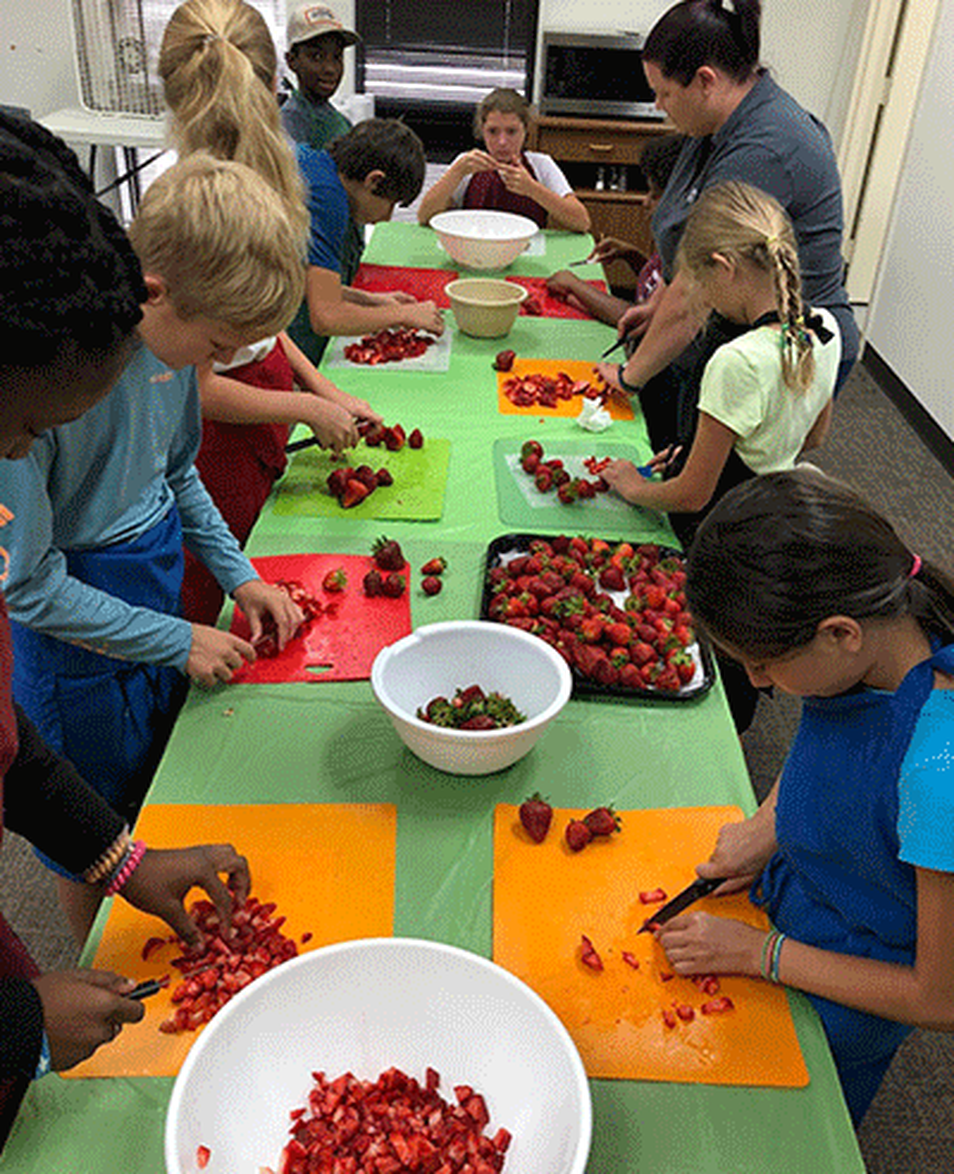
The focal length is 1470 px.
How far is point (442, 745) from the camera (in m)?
1.741
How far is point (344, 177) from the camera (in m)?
2.941
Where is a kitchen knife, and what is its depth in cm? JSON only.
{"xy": [683, 900], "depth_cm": 162.3}
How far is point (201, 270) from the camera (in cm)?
172.7
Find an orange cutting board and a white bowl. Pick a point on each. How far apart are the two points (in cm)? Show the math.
Orange cutting board: pixel (285, 872), depth ≈ 166.7 cm
White bowl: pixel (459, 671), depth ≈ 189.9 cm
Gap in the image plane ≈ 28.8 cm
Depth gap = 189.9 - 166.7 = 23.2 cm
Total distance = √(gap in the image plane² + depth gap²) = √(28.8² + 23.2²) = 37.0 cm
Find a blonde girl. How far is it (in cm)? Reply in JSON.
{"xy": [747, 368], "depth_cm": 221.7}
